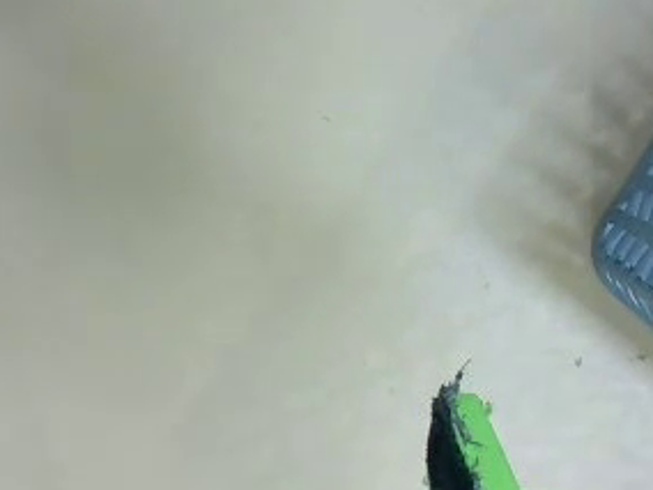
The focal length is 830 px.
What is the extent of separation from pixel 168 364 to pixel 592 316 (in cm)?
15.5

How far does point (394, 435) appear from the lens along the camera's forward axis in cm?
30.2

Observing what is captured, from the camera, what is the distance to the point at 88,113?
277mm

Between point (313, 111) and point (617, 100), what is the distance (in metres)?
0.109

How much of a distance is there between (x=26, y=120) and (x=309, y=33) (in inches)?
4.08

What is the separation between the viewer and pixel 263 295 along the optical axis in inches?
11.43

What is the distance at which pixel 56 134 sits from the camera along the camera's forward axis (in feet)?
0.910

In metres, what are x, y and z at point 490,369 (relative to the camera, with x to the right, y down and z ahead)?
(0.060, 0.045, 0.299)

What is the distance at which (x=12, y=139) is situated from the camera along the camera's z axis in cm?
27.7

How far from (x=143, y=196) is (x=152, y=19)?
61 millimetres

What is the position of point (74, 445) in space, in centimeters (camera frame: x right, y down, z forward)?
(-9.3, 7.7, 29.9)

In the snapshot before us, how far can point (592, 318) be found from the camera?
0.297 meters

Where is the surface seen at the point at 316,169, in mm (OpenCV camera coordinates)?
(-3, -26, 283)

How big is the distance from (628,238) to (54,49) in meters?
0.204

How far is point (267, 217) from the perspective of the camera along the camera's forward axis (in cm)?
28.6

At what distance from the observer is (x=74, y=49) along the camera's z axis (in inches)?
10.73

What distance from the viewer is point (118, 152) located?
11.00 inches

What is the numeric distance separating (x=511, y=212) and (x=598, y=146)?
1.57 inches
